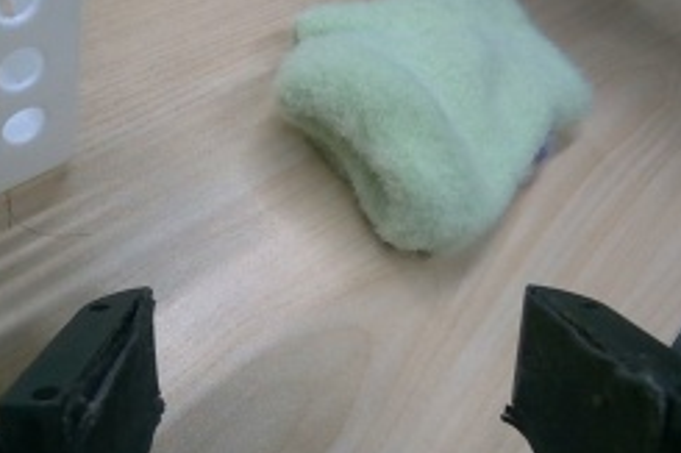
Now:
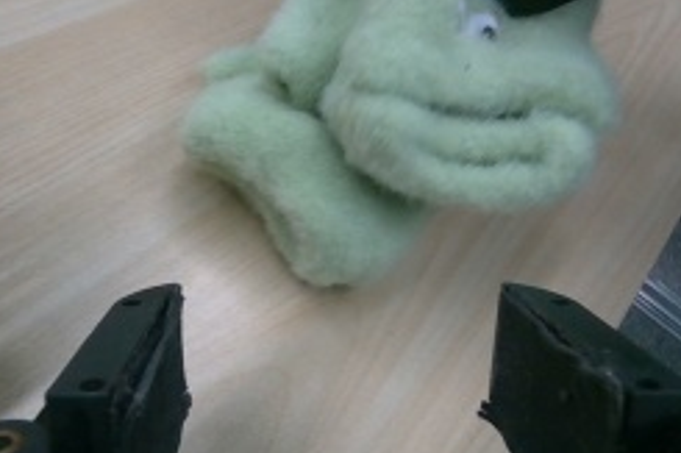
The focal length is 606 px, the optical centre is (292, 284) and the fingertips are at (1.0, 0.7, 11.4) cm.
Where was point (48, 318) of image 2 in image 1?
[137, 260]
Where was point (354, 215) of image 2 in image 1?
[451, 179]
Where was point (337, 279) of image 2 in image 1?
[425, 244]
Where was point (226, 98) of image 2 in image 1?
[327, 52]
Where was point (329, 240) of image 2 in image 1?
[424, 203]
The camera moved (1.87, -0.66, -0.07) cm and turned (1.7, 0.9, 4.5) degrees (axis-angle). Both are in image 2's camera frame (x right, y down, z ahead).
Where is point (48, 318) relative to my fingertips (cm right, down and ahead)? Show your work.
Same point in image 1: (137, 260)
Lens distortion: small
With the camera's turn undone = (137, 260) rotated by (-1.7, -0.9, -4.5) degrees = (126, 291)
Disparity in x = 126 − 48 = 78 px
Pixels from centre = 126 − 292 = -166 px
Depth = (focal length × move right − pixels from centre × move ahead) / disparity = (606 × 1.87 − (-166) × (-0.07)) / 78 = (1133.22 − 11.62) / 78 = 1121.6 / 78 = 14.4 cm
Right of the camera = (x − centre x) × depth / focal length = (48 − 292) × 14.4 / 606 = -5.8 cm
Down from the camera = (y − centre y) × depth / focal length = (318 − 284) × 14.4 / 606 = 0.8 cm
From the fingertips = (right, down, depth) − fingertips = (-5.8, 0.8, 14.4) − (1.0, 0.7, 11.4) = (-6.8, 0.1, 3.0) cm
If I closed now, would that point be between the fingertips? no
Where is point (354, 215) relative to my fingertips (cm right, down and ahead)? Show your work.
Same point in image 1: (451, 179)
Lens distortion: small
With the camera's turn undone = (451, 179) rotated by (-1.7, -0.9, -4.5) degrees = (432, 186)
Disparity in x = 432 − 354 = 78 px
Pixels from centre = 432 − 292 = 140 px
Depth = (focal length × move right − pixels from centre × move ahead) / disparity = (606 × 1.87 − 140 × (-0.07)) / 78 = (1133.22 − (-9.8)) / 78 = 1143.02 / 78 = 14.7 cm
Right of the camera = (x − centre x) × depth / focal length = (354 − 292) × 14.7 / 606 = 1.5 cm
Down from the camera = (y − centre y) × depth / focal length = (215 − 284) × 14.7 / 606 = -1.7 cm
From the fingertips = (right, down, depth) − fingertips = (1.5, -1.7, 14.7) − (1.0, 0.7, 11.4) = (0.5, -2.4, 3.3) cm
If I closed now, would that point be between the fingertips? no
